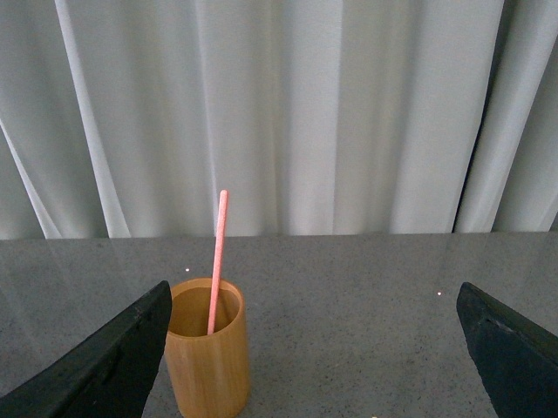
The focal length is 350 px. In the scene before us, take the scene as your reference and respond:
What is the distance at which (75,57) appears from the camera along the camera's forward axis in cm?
47.1

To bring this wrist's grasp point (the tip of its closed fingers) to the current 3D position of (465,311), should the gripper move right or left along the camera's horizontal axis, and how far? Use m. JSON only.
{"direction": "right", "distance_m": 0.044}

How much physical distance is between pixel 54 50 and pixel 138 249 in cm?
33.9

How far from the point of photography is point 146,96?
0.544 meters

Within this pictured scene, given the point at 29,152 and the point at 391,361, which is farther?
the point at 29,152

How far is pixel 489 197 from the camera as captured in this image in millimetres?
621

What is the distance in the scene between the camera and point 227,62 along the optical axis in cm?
49.6

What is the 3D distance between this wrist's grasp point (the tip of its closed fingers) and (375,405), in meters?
0.335

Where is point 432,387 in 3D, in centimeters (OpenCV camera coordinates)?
(17.0, 19.4, 38.3)

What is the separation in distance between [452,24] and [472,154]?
22.6 cm

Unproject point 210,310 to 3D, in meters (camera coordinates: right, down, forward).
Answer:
(-0.067, 0.095, 0.338)

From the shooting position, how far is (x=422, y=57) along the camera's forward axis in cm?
51.0

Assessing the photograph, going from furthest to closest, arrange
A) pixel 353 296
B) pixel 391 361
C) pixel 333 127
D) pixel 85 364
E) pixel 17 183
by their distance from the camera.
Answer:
pixel 17 183 > pixel 333 127 > pixel 353 296 > pixel 391 361 > pixel 85 364

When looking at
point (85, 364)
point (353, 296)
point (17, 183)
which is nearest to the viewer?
point (85, 364)

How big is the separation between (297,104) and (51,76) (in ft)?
1.256

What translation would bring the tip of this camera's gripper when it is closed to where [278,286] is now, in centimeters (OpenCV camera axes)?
(-0.9, 8.9, 43.4)

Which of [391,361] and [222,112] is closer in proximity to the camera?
[391,361]

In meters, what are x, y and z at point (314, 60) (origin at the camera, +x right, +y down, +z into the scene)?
(0.051, -0.224, 0.506)

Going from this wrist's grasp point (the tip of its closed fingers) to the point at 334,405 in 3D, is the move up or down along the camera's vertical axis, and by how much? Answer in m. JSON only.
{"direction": "down", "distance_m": 0.182}

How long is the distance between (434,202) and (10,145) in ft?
2.374

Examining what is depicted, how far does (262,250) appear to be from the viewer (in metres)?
0.620

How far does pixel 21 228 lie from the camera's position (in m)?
0.671

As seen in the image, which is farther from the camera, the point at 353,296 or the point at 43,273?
the point at 43,273

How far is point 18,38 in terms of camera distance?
0.489 meters

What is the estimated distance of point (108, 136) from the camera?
546mm

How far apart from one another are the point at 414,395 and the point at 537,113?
0.492 m

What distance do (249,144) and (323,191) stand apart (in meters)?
0.151
